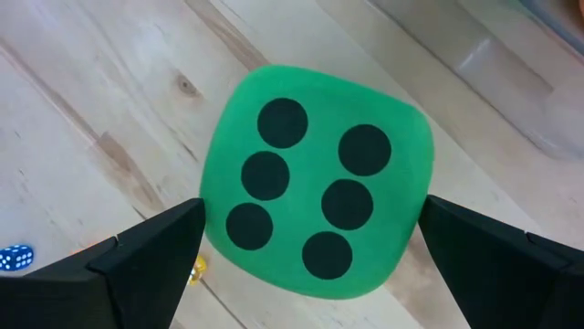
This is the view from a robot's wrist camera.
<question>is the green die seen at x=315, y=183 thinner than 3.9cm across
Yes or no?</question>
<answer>No.</answer>
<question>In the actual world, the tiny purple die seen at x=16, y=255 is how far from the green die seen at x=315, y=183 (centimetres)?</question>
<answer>Approximately 22.8cm.</answer>
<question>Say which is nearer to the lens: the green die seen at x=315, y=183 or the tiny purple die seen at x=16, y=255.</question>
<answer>The green die is the nearer one.</answer>
